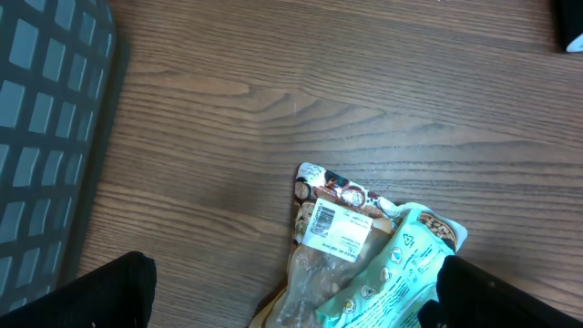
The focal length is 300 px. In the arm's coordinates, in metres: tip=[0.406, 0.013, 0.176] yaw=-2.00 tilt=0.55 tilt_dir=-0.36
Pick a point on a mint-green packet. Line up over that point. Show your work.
Mint-green packet: pixel (385, 295)
Where the gripper would land: (298, 222)
Gap right in the image ≈ 0.065 m
Gap up in the image ≈ -0.051 m
Image right, in the arm's axes = (cos(yaw), sin(yaw)) = (cos(-2.00), sin(-2.00)) = (-0.416, -0.909)
Image up, in the arm's axes = (-sin(yaw), cos(yaw)) = (0.909, -0.416)
Move = gap right · image right + gap up · image up = 0.065 · (-0.416, -0.909) + (-0.051) · (0.909, -0.416) = (-0.073, -0.038) m
Goal = tip + move = (0.406, 0.013) + (-0.073, -0.038) = (0.333, -0.025) m
Length of the move = √((-0.073)² + (-0.038)²) = 0.082 m
Lined up before the move (within 0.02 m)? 0.082 ≥ 0.02, so no
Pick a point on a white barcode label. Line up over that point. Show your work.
White barcode label: pixel (339, 227)
Where the gripper would land: (298, 222)
Gap right in the image ≈ 0.032 m
Gap up in the image ≈ -0.003 m
Image right, in the arm's axes = (cos(yaw), sin(yaw)) = (cos(-2.00), sin(-2.00)) = (-0.416, -0.909)
Image up, in the arm's axes = (-sin(yaw), cos(yaw)) = (0.909, -0.416)
Move = gap right · image right + gap up · image up = 0.032 · (-0.416, -0.909) + (-0.003) · (0.909, -0.416) = (-0.016, -0.028) m
Goal = tip + move = (0.406, 0.013) + (-0.016, -0.028) = (0.390, -0.015) m
Length of the move = √((-0.016)² + (-0.028)²) = 0.032 m
Lined up before the move (within 0.02 m)? 0.032 ≥ 0.02, so no
